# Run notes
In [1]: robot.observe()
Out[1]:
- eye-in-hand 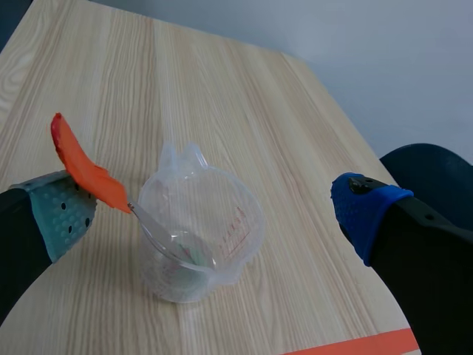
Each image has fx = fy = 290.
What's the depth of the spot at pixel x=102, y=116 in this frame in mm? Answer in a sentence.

That's 361mm.

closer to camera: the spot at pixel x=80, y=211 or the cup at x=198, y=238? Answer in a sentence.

The spot at pixel x=80, y=211 sits closer.

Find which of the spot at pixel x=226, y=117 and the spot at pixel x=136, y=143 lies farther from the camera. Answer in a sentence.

The more distant is the spot at pixel x=226, y=117.

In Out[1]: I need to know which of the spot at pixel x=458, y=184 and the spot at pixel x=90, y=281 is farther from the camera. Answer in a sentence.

I'd go with the spot at pixel x=458, y=184.

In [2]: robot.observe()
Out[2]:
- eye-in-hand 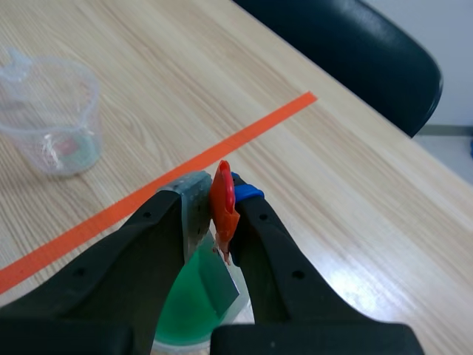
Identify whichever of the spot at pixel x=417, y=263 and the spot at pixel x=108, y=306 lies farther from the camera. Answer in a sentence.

I'd go with the spot at pixel x=417, y=263.

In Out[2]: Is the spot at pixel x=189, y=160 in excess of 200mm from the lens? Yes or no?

Yes

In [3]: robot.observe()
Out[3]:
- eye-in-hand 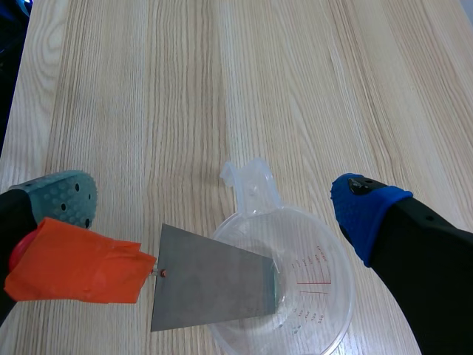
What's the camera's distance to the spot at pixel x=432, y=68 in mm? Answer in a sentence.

It's about 383mm away.

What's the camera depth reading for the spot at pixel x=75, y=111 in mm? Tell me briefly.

Approximately 276mm.

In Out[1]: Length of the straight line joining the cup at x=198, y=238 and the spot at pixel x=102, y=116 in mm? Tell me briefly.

Estimated: 203mm.

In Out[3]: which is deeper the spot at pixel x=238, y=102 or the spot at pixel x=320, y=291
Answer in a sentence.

The spot at pixel x=238, y=102 is more distant.

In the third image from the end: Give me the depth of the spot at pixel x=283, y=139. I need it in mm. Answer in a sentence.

Its depth is about 470mm.

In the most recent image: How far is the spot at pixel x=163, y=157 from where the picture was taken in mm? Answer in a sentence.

The depth is 273mm.

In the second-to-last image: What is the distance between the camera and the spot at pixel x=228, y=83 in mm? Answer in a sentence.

It's about 427mm away.

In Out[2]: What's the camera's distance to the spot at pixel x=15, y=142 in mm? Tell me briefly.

Maybe 247mm.

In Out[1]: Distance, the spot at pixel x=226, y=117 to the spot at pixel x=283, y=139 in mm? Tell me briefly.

Around 96mm.

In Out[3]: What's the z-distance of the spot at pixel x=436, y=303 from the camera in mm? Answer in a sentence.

The spot at pixel x=436, y=303 sits about 70mm away.

